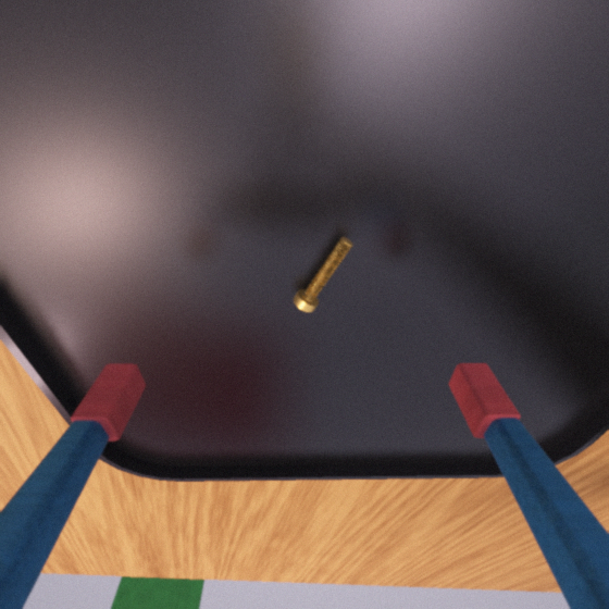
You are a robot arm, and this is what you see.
Horizontally, the tray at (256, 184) is offset from the gripper to the left.
The bolt lies roughly three centimetres from the fingertips.
Measured at the fingertips, my distance to the spot at (291, 531) is twenty-nine centimetres.
